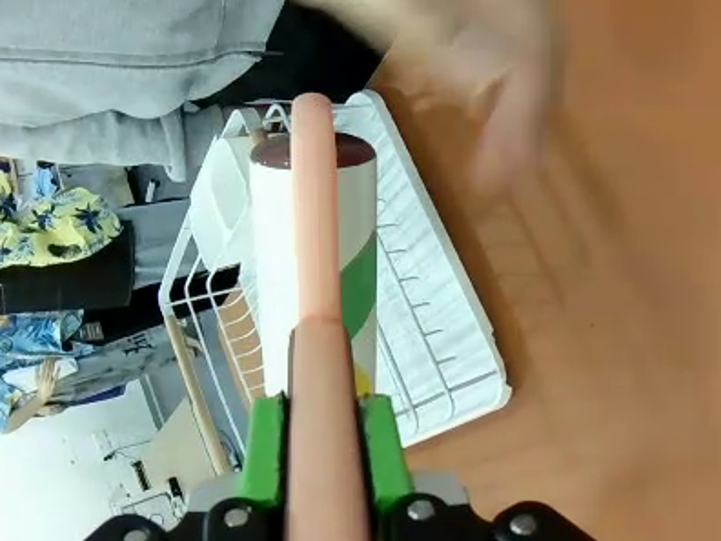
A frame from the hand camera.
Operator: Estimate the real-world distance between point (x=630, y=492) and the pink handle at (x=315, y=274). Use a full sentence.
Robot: Going straight from point (x=630, y=492) to the pink handle at (x=315, y=274) covers 37.1 cm.
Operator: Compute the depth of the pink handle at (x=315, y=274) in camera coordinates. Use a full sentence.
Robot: The pink handle at (x=315, y=274) appears at a camera distance of 19.8 cm.
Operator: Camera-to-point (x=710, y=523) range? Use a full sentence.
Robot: The depth of point (x=710, y=523) is 39.0 cm.
